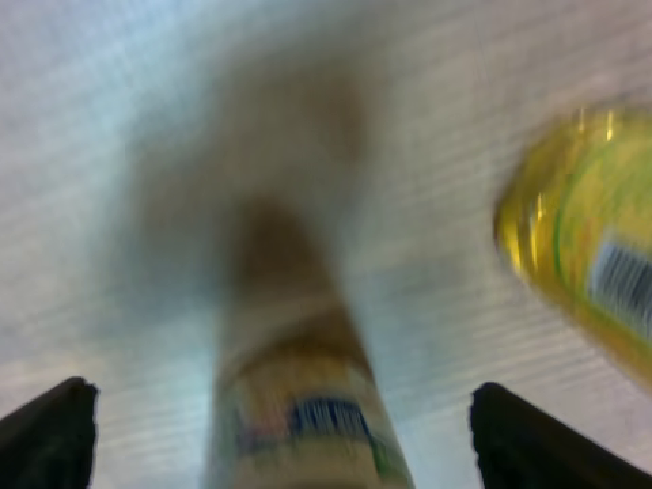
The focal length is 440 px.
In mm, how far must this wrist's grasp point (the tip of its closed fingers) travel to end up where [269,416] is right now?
42

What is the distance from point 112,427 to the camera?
165 millimetres

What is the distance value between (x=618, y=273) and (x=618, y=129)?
0.159ft

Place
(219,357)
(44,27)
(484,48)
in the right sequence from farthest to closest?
(219,357) → (484,48) → (44,27)

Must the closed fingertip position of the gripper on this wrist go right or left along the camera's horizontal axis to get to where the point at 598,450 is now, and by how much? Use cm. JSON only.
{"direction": "right", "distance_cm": 4.7}

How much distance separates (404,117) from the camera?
0.14m

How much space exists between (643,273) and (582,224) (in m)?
0.02

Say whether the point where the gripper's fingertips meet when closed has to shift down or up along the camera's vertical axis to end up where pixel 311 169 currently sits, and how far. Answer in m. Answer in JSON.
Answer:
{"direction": "up", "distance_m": 0.058}

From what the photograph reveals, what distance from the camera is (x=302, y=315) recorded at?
0.522ft

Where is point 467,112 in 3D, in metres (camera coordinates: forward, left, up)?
(0.140, -0.044, 0.041)

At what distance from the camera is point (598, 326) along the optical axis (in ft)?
0.39

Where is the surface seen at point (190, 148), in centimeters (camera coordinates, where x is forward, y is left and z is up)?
(13.1, 4.1, 2.9)

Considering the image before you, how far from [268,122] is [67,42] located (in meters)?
0.06

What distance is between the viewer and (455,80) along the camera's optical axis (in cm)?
13.6

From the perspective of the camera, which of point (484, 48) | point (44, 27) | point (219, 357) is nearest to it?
point (44, 27)

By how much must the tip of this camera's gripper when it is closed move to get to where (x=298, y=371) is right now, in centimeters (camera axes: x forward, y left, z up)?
(5.5, 0.3, -0.9)

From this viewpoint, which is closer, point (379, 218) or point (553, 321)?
point (379, 218)

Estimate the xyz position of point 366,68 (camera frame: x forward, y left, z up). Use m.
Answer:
(0.131, -0.012, 0.052)

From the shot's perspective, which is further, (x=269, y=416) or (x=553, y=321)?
(x=553, y=321)

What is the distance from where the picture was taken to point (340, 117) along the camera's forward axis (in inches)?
5.30

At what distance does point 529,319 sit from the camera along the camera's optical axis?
175 mm

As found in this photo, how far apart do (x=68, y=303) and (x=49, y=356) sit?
24mm

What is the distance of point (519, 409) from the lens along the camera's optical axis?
81 mm

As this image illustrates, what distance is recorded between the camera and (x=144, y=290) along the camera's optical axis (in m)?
0.15

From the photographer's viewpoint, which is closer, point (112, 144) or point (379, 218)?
point (112, 144)

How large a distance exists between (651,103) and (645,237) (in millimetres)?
66

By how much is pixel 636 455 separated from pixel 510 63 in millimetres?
194
